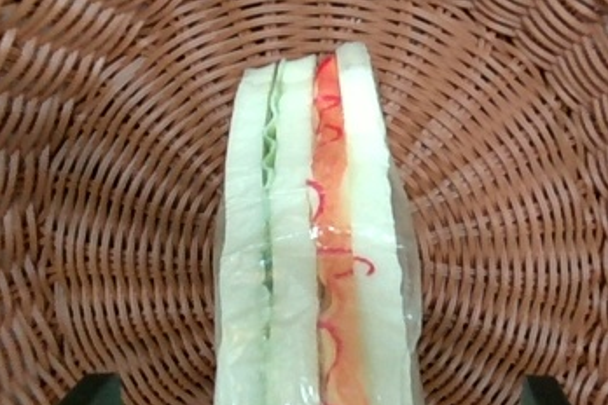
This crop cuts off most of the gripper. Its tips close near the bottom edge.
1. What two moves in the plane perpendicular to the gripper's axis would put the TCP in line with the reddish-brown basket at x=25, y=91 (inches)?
4.4 inches to the left / 2.6 inches up
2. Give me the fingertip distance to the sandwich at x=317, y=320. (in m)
0.016 meters
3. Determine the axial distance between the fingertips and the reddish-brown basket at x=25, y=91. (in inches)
3.5 inches
